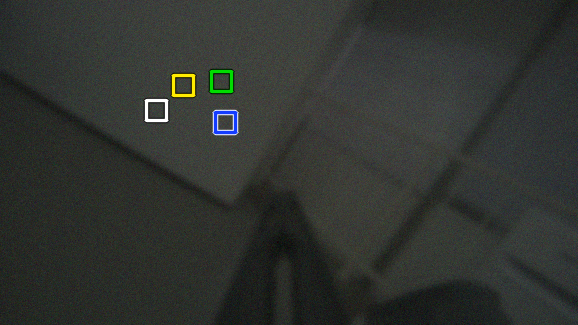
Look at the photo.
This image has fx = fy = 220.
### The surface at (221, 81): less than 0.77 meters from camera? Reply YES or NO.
NO.

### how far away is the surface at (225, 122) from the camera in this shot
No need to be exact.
1.3 meters.

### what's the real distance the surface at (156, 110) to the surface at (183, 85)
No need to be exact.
0.2 meters.

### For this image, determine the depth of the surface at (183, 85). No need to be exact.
1.2 meters.

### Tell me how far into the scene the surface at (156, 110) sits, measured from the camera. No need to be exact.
1.3 meters.

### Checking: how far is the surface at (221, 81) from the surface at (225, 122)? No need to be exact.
0.2 meters.

